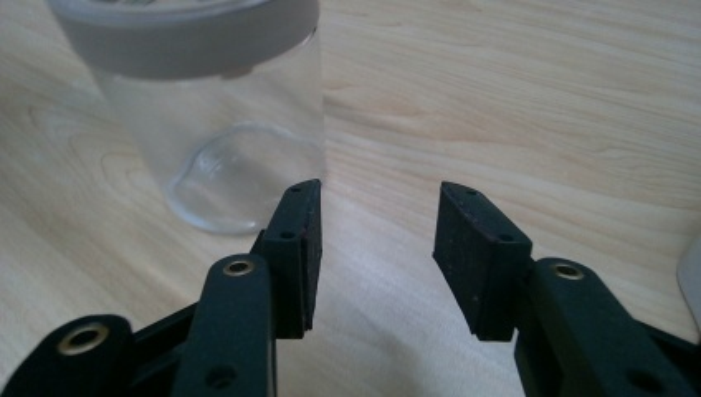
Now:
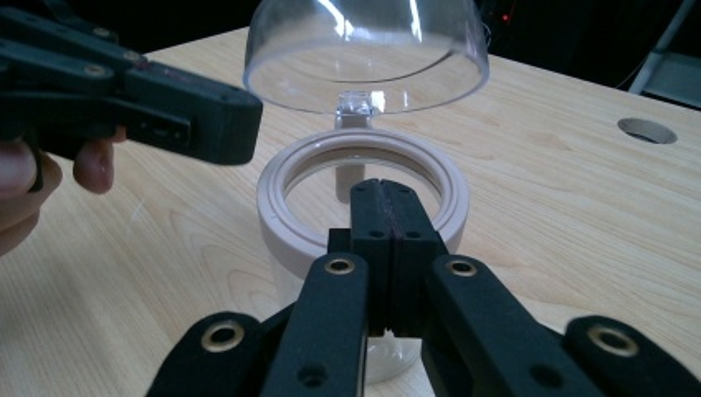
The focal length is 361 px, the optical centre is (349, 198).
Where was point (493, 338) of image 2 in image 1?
on the gripper
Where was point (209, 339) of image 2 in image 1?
on the gripper
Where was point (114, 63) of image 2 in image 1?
moved
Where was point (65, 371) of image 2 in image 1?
out of view
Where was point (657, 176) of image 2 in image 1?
[563, 26]
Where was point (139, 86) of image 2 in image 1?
moved
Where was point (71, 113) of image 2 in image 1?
moved
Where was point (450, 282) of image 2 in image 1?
on the gripper
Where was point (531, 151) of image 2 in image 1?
[441, 15]
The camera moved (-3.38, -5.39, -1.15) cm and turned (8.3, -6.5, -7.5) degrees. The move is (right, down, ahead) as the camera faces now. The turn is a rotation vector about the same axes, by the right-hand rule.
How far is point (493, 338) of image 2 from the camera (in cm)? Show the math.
In image 1: it moves with the camera, so can't triangulate
Depth by eye ≈ 5.3 cm
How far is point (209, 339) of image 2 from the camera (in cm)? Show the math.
In image 1: it moves with the camera, so can't triangulate
Depth by eye ≈ 5.4 cm
